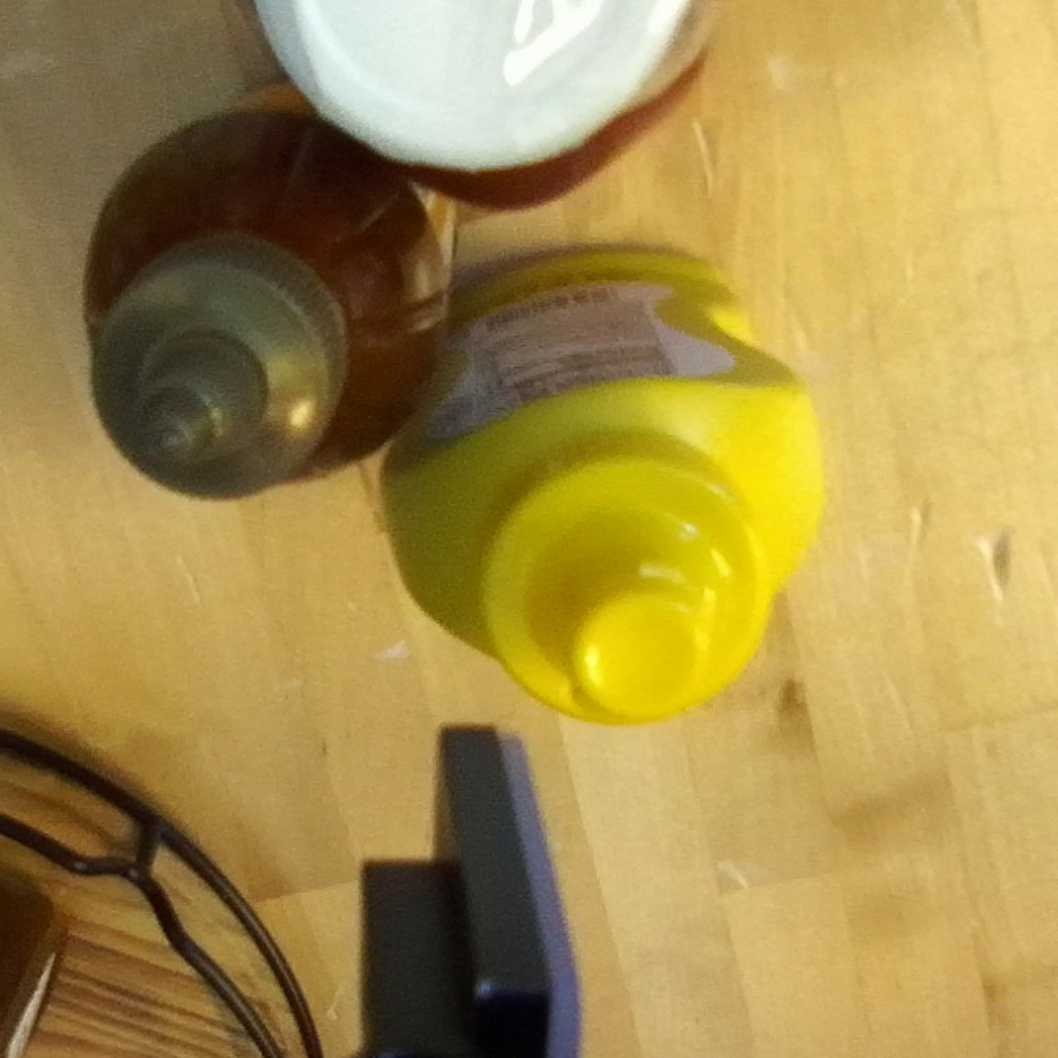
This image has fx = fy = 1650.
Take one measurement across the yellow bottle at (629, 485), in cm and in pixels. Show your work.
Physical span ≈ 6.2 cm
Edge pixels: (433, 403), (799, 556)
Span in pixels = √((799 - 433)² + (556 - 403)²) = 397 px
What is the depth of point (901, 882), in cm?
39.6
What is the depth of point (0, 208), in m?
0.352
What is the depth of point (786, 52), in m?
0.326
